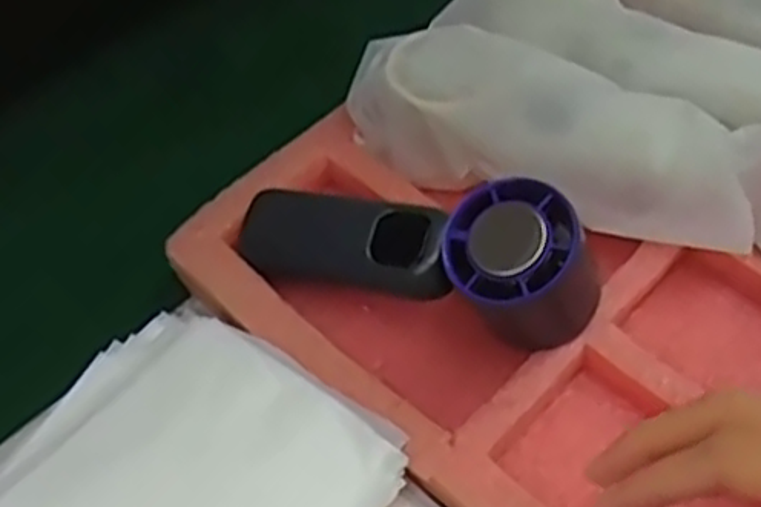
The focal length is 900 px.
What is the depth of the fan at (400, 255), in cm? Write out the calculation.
Opposite edges: (251, 201), (600, 294)
Physical span ~ 15.1 cm
Span in the image = sqrt((600 - 251)**2 + (294 - 201)**2) = 361 px
Distance = focal length * physical span / span in the image = 900 * 15.1 / 361 = 37.6 cm
